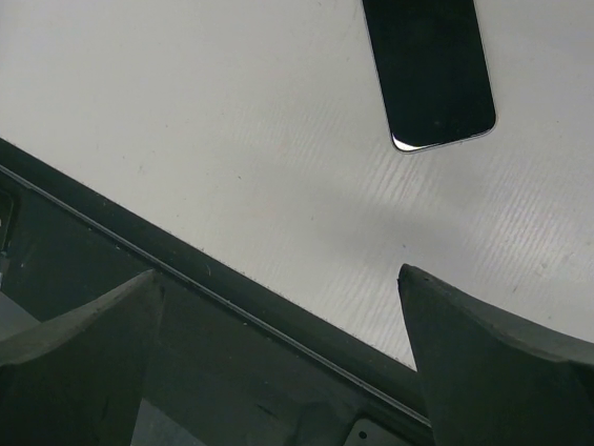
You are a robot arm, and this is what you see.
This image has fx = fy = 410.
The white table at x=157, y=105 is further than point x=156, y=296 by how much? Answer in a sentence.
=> The depth gap between point x=156, y=296 and the farther white table at x=157, y=105 is 22.9 cm.
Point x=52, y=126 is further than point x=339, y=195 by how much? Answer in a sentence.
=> The depth gap between point x=339, y=195 and the farther point x=52, y=126 is 9.5 cm.
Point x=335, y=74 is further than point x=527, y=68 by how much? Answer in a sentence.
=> The depth gap between point x=527, y=68 and the farther point x=335, y=74 is 4.2 cm.
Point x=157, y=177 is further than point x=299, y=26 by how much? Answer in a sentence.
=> The depth gap between point x=299, y=26 and the farther point x=157, y=177 is 5.7 cm.
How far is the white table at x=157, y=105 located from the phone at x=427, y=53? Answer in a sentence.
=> The vector from the white table at x=157, y=105 to the phone at x=427, y=53 has a length of 23.2 cm.
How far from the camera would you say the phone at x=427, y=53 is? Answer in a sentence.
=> The distance from the camera to the phone at x=427, y=53 is 28.4 cm.
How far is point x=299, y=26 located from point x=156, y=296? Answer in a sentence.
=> Point x=299, y=26 and point x=156, y=296 are 25.7 cm apart.
